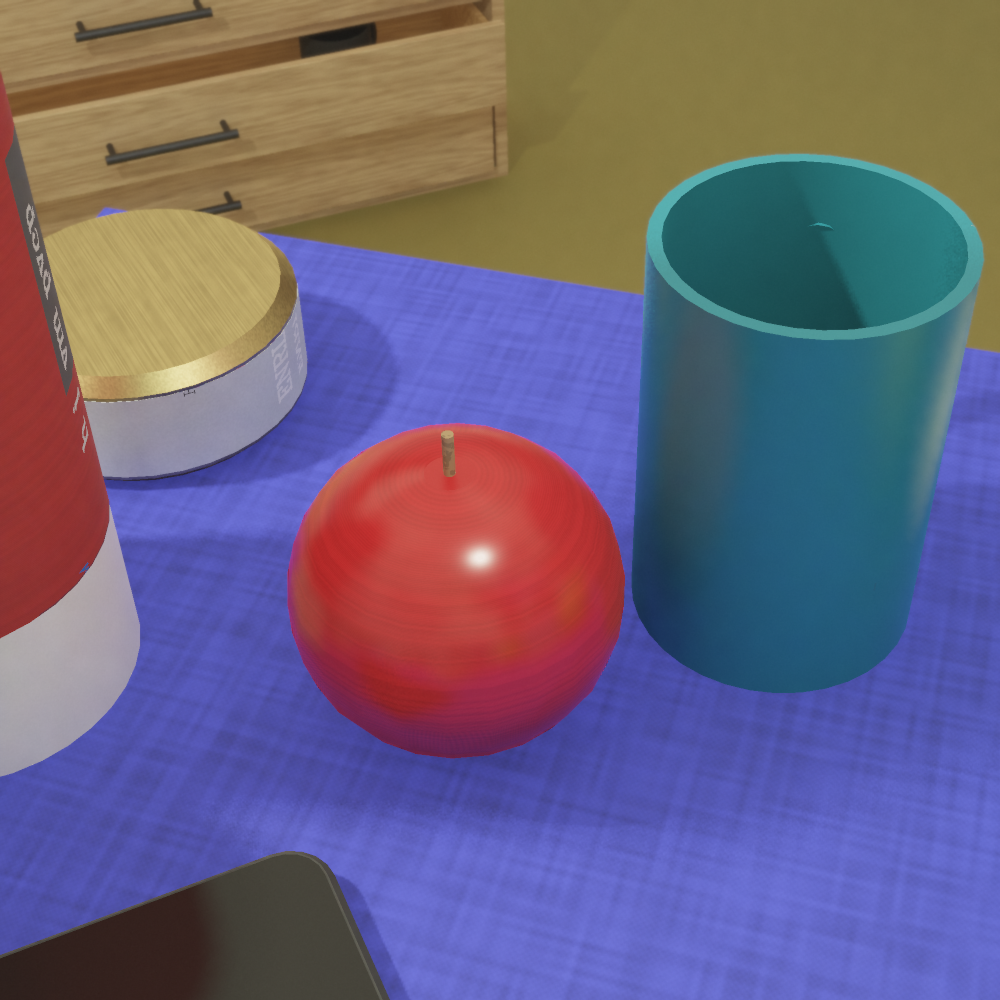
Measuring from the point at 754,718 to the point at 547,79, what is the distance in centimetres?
203.3

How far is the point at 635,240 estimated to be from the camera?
1988 mm

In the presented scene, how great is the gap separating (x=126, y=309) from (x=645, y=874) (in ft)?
0.66

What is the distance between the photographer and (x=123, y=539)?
0.41 m

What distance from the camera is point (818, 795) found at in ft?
1.14

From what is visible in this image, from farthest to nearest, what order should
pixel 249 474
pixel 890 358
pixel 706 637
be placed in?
pixel 249 474 > pixel 706 637 > pixel 890 358

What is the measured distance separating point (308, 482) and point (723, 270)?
0.417 feet

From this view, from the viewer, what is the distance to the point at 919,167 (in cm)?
209.7

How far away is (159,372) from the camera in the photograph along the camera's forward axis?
0.41 m

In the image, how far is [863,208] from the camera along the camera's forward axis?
0.35 metres

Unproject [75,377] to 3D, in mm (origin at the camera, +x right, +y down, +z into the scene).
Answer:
(-88, -25, 336)

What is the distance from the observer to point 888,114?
2.20 meters

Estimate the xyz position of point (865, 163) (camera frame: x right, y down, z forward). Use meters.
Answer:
(0.078, -0.072, 0.348)

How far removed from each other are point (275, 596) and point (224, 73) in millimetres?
1746

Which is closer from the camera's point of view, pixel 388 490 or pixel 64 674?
pixel 388 490

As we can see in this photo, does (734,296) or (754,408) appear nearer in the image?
(754,408)

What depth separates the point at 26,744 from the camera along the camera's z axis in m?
0.35

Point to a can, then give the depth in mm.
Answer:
[178, 337], 416 mm
